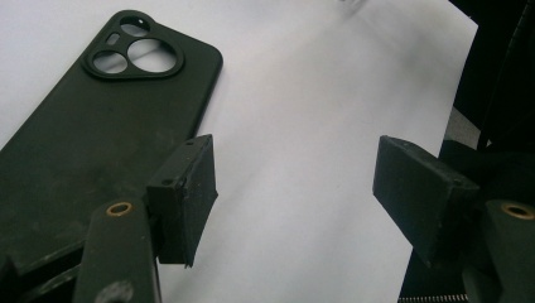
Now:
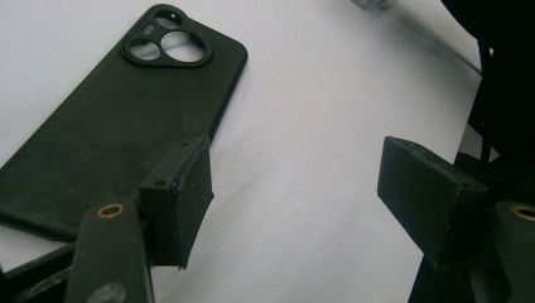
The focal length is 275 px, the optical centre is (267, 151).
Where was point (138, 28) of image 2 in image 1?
[101, 38]
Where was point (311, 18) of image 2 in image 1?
[288, 14]
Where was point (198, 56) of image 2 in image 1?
[169, 65]
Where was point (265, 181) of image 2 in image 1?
[247, 192]
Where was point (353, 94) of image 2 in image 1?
[335, 92]
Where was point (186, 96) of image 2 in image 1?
[157, 110]
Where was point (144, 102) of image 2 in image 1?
[112, 121]
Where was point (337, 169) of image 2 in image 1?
[321, 173]
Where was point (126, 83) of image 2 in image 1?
[91, 101]
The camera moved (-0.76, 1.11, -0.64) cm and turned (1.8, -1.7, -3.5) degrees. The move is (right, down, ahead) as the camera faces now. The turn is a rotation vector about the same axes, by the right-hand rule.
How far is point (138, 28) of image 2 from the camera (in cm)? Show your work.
In image 1: (101, 38)
Lens distortion: small
With the camera's turn undone = (101, 38) rotated by (-1.8, 1.7, 3.5) degrees = (121, 40)
Shift in x = 121 - 138 = -17 px
Pixels from centre = 121 - 267 = -146 px
Depth = (focal length * move right - pixels from centre * move ahead) / shift = (275 * (-0.76) - (-146) * (-0.64)) / (-17) = (-209 - 93.44) / (-17) = -302.44 / (-17) = 17.8 cm
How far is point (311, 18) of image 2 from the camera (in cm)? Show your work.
In image 1: (288, 14)
Lens distortion: small
With the camera's turn undone = (288, 14) rotated by (-1.8, 1.7, 3.5) degrees = (304, 26)
Shift in y = 26 - 18 = 8 px, too small to triangulate
Estimated depth ~ 27.9 cm
